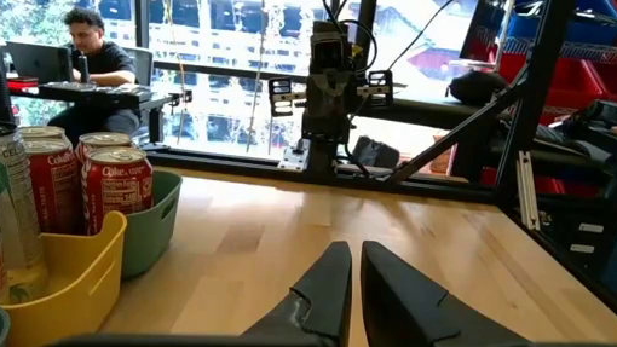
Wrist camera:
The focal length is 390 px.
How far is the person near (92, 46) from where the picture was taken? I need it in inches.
97.9 inches
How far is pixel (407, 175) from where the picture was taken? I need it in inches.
29.7 inches
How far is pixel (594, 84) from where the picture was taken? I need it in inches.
47.2 inches
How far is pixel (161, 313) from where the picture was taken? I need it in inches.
14.0 inches
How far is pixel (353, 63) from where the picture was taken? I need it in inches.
23.8 inches
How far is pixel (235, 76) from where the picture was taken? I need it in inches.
109.7 inches
